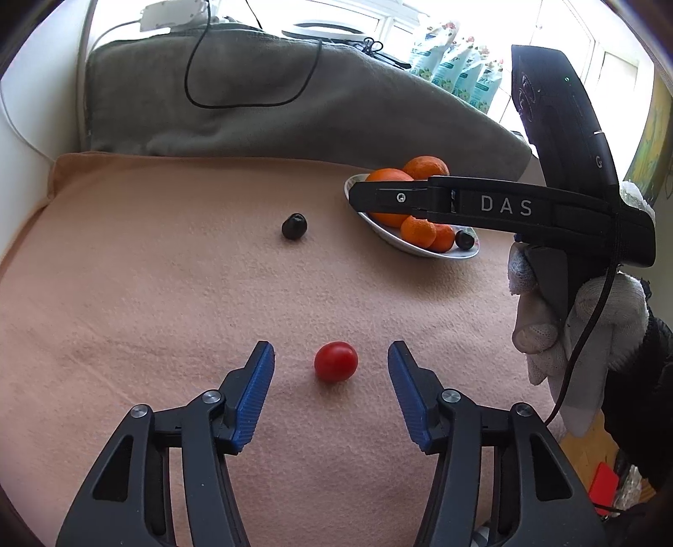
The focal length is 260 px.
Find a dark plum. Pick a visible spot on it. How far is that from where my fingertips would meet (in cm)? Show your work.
Where the fingertips would meet: pixel (331, 347), depth ≈ 13.1 cm
Dark plum: pixel (293, 225), depth ≈ 22.8 cm
Forward = object depth − fingertip depth = 22.8 − 13.1 = 9.7 cm
Right of the fingertips ≈ -3.4 cm
Down from the fingertips ≈ -8.3 cm
Distance = √(forward² + right² + down²) = √(9.7² + (-3.4)² + (-8.3)²) = 13.2 cm
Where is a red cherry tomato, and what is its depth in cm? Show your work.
Location: (336, 362)
Edges: (313, 368), (357, 355)
Span in pixels = √((357 − 313)² + (368 − 355)²) = 46 px
Actual span ≈ 2.6 cm
Distance from the camera = focal length × actual span ÷ span in pixels = 260 × 2.6 ÷ 46 = 14.7 cm
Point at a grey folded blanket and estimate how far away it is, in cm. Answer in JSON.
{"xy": [268, 113], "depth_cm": 27.4}
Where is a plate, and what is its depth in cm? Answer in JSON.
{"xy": [395, 240], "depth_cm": 23.1}
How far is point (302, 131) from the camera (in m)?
0.299
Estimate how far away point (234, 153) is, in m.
0.300
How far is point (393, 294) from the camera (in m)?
0.221
